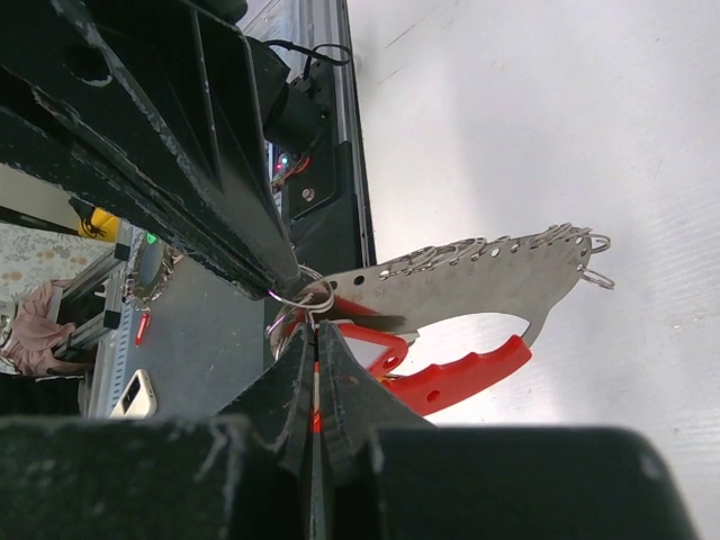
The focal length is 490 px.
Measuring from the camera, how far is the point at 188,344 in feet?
1.969

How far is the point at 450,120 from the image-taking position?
41.8 centimetres

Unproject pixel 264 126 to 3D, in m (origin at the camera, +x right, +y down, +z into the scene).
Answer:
(-0.101, -0.151, 0.506)

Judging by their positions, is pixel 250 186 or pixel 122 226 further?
pixel 122 226

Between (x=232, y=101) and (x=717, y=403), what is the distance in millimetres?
264

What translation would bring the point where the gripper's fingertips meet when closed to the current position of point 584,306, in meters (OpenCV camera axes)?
(0.148, 0.003, 0.154)

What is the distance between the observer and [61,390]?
38.20 inches

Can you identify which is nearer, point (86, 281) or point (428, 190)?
point (428, 190)

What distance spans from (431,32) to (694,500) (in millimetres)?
414

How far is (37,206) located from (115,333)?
2148 millimetres

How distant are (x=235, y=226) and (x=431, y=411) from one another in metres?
0.136

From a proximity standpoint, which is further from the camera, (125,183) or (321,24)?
(321,24)

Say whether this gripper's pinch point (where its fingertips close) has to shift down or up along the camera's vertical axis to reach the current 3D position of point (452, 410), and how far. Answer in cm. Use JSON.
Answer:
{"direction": "down", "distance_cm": 7.7}

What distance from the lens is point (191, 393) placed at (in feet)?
1.849

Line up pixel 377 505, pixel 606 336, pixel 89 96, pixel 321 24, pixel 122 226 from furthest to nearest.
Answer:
pixel 122 226 > pixel 321 24 > pixel 606 336 > pixel 89 96 > pixel 377 505

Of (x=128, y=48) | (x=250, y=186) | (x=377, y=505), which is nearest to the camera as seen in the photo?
(x=377, y=505)

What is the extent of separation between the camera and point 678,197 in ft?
0.943

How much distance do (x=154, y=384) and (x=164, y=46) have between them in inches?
23.32

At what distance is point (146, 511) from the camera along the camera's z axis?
2.8cm

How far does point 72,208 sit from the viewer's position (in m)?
2.547

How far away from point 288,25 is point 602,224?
518mm

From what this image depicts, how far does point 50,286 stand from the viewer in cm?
94.1

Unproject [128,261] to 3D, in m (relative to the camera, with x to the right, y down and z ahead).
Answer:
(-0.398, -0.015, 0.805)

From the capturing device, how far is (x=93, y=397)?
750 millimetres

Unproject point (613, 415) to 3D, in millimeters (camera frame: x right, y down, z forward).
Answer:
(139, 80, 276)

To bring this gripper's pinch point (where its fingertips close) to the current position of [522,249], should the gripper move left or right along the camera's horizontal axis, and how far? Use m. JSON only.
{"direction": "right", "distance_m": 0.076}

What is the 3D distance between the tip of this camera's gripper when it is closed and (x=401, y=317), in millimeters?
41
